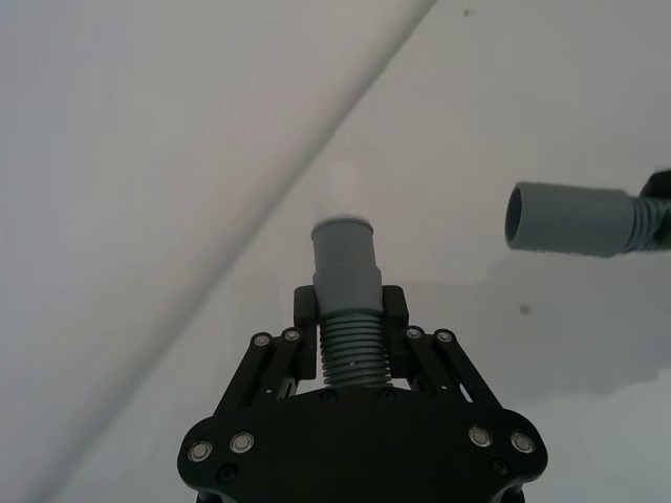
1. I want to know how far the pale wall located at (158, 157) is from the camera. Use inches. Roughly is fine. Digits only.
10
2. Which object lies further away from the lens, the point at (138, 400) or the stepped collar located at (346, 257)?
point at (138, 400)
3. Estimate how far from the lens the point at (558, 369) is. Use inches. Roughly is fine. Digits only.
8
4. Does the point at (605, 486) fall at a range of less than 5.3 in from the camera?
no
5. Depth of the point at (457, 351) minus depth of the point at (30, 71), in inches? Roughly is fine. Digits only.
-3
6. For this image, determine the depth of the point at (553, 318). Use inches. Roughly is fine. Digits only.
9
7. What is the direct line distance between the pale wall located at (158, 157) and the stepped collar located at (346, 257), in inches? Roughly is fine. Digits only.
6
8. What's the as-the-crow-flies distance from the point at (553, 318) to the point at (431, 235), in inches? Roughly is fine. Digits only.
3
